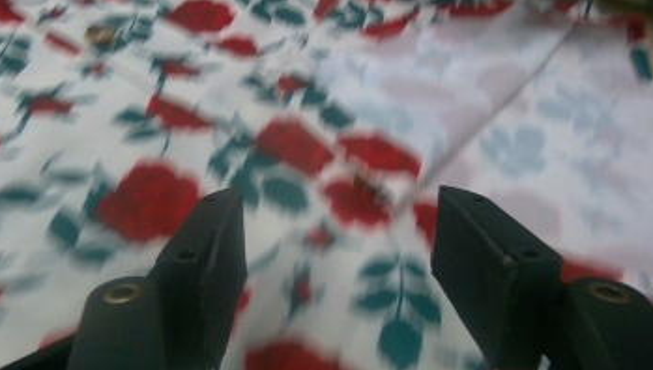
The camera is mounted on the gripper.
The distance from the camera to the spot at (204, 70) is 17.7 centimeters.
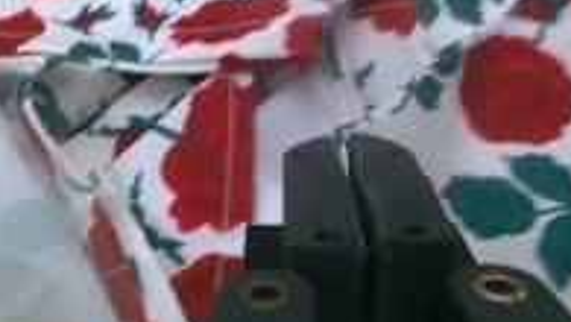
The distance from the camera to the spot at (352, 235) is 8.1 centimeters.
